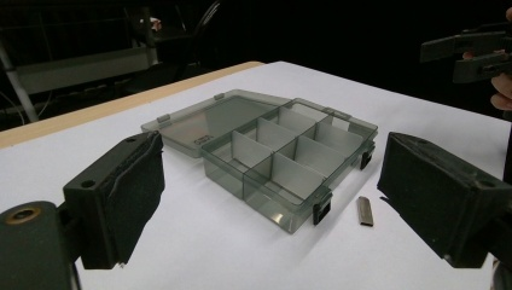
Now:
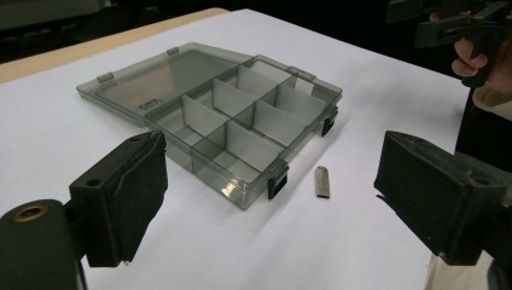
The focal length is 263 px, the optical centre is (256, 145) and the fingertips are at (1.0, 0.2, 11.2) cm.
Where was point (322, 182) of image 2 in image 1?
[365, 211]
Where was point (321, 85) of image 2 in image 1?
[357, 123]
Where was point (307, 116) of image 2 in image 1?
[346, 150]
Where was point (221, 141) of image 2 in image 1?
[267, 172]
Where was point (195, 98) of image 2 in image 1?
[243, 133]
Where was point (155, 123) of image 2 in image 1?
[211, 154]
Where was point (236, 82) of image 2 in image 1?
[277, 121]
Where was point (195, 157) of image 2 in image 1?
[246, 183]
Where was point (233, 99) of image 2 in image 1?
[277, 135]
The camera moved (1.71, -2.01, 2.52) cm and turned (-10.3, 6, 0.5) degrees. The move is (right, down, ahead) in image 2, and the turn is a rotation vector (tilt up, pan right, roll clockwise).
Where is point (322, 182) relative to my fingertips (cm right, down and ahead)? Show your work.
Same point in image 1: (365, 211)
Lens distortion: small
Without the rotation = (365, 211) rotated by (10.3, -6, -0.5) degrees = (332, 160)
Shift in y = 160 - 182 = -22 px
Pixels from centre = 160 - 145 = 15 px
Depth = (focal length × move down - pixels from centre × move ahead) / shift = (263 × (-2.01) - 15 × 2.52) / (-22) = (-528.63 - 37.8) / (-22) = -566.43 / (-22) = 25.7 cm
Right of the camera = (x - centre x) × depth / focal length = (322 - 256) × 25.7 / 263 = 6.4 cm
Down from the camera = (y - centre y) × depth / focal length = (182 - 145) × 25.7 / 263 = 3.6 cm
Offset = (right, down, depth) - fingertips = (6.4, 3.6, 25.7) - (1.0, 0.2, 11.2) = (5.4, 3.4, 14.5) cm
Would the fingertips close on that exact spot? no
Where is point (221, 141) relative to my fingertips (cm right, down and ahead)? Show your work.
Same point in image 1: (267, 172)
Lens distortion: small
Without the rotation = (267, 172) rotated by (10.3, -6, -0.5) degrees = (239, 125)
Shift in x = 239 - 221 = 18 px
Pixels from centre = 239 - 256 = -17 px
Depth = (focal length × move right - pixels from centre × move ahead) / shift = (263 × 1.71 - (-17) × 2.52) / 18 = (449.73 - (-42.84)) / 18 = 492.57 / 18 = 27.4 cm
Right of the camera = (x - centre x) × depth / focal length = (221 - 256) × 27.4 / 263 = -3.6 cm
Down from the camera = (y - centre y) × depth / focal length = (141 - 145) × 27.4 / 263 = -0.4 cm
Offset = (right, down, depth) - fingertips = (-3.6, -0.4, 27.4) - (1.0, 0.2, 11.2) = (-4.6, -0.6, 16.2) cm
Would the fingertips close on that exact spot? no
